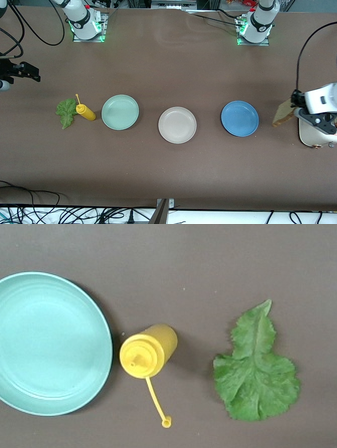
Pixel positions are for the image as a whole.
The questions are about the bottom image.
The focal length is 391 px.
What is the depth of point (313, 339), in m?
0.541
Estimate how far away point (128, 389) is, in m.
0.564
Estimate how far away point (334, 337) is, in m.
0.540
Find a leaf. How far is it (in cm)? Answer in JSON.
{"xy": [257, 368], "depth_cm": 54.2}
